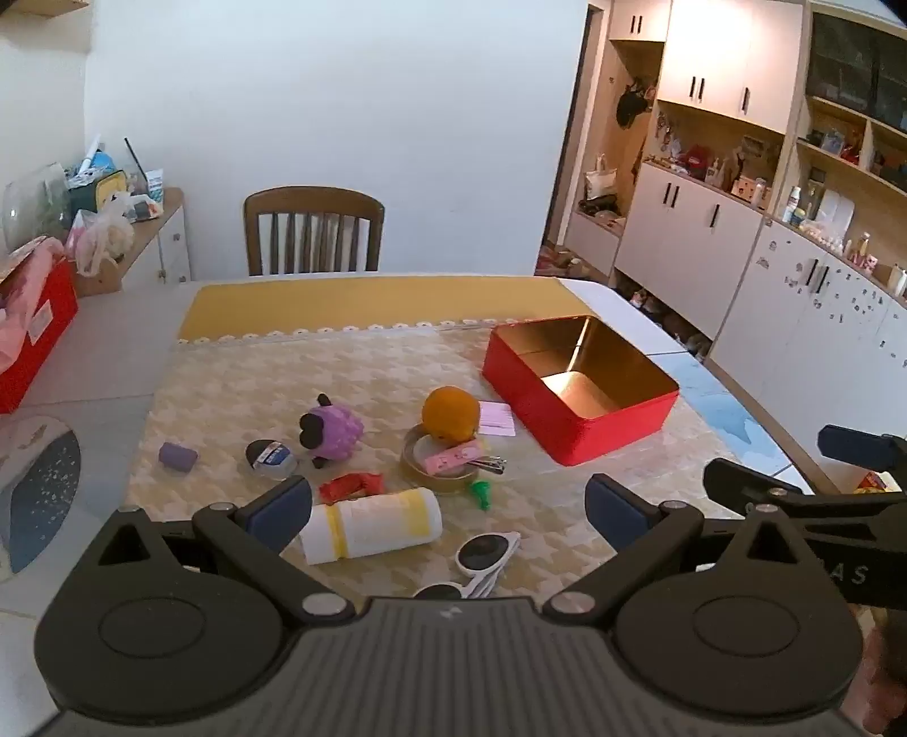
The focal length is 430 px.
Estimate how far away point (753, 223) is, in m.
1.679
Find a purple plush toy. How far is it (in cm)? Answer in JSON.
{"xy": [332, 431], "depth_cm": 36.4}
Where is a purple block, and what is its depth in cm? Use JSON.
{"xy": [174, 456], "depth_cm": 33.4}
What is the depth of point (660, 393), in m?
0.492
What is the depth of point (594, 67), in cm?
242.1
